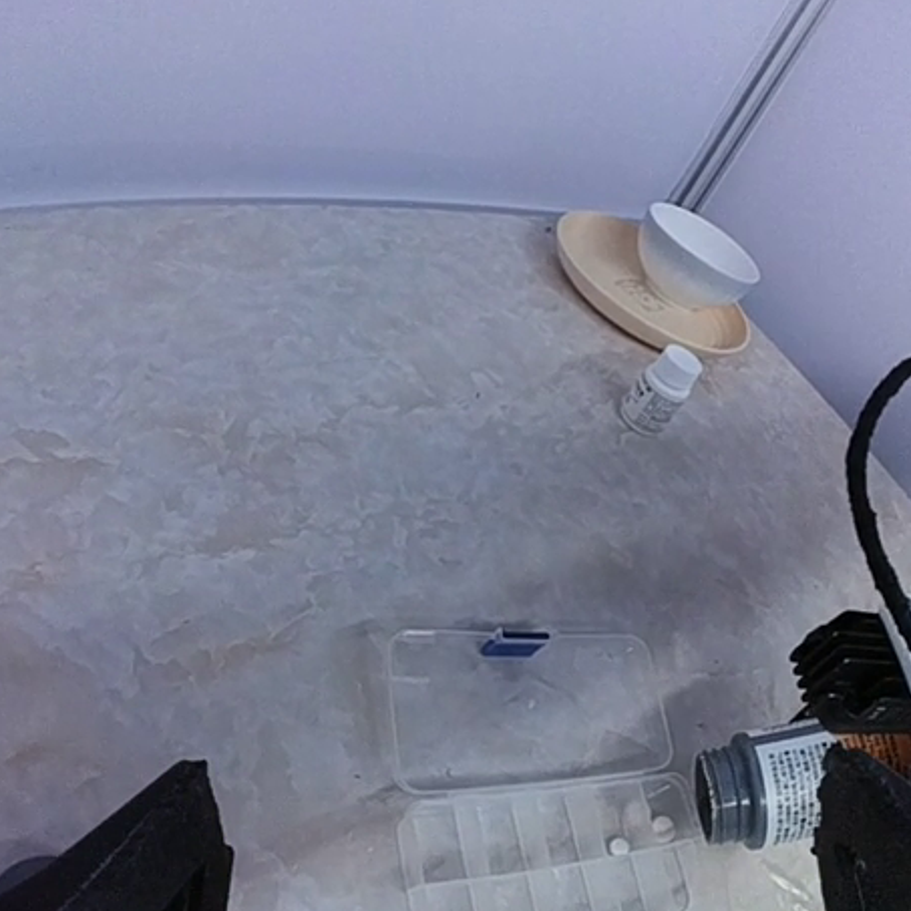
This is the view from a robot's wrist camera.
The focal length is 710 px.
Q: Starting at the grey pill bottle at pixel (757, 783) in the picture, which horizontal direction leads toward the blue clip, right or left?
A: left
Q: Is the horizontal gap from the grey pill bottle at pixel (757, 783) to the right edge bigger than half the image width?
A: no
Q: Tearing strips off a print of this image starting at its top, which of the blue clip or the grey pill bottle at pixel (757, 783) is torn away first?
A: the blue clip
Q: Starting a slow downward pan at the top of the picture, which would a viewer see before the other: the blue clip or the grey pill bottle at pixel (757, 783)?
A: the blue clip
